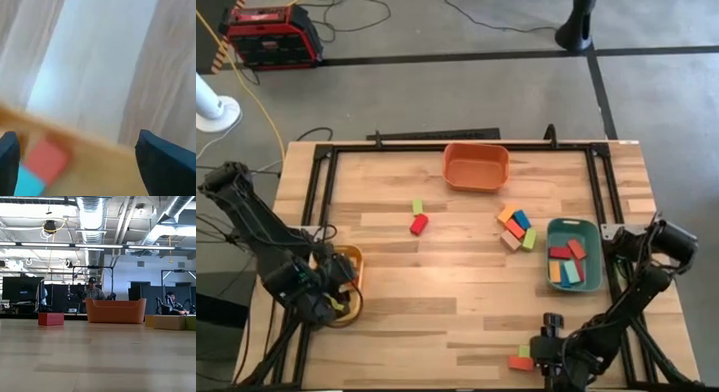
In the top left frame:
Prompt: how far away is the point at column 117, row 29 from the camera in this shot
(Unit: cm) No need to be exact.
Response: 24

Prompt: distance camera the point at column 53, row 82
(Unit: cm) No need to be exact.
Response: 23

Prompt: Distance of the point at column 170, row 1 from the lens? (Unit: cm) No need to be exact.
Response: 24

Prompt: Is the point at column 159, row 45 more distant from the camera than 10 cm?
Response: Yes

